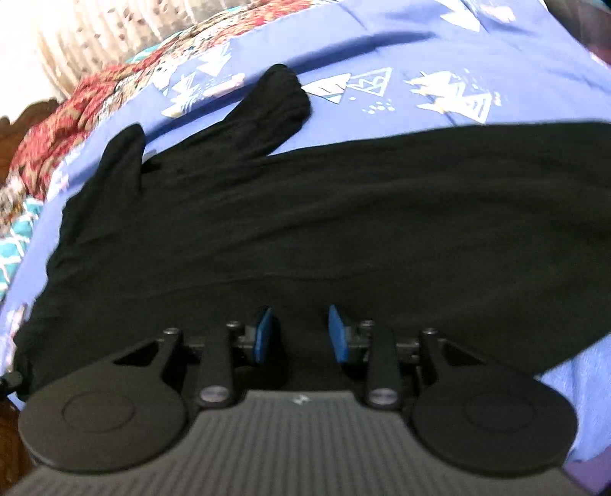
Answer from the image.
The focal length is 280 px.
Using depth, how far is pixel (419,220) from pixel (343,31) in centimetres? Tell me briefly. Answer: Straight line: 40.0 cm.
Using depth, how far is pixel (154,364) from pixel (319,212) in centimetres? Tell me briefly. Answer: Straight line: 13.8 cm.
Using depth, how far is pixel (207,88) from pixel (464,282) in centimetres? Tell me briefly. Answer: Straight line: 49.5 cm.
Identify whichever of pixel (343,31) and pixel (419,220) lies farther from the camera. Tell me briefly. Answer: Pixel (343,31), it's more distant.
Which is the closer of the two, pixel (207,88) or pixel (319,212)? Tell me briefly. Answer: Pixel (319,212) is closer to the camera.
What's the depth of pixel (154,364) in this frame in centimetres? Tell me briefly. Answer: The depth is 6.5 cm.
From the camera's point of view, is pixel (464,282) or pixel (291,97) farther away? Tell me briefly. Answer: Probably pixel (291,97).
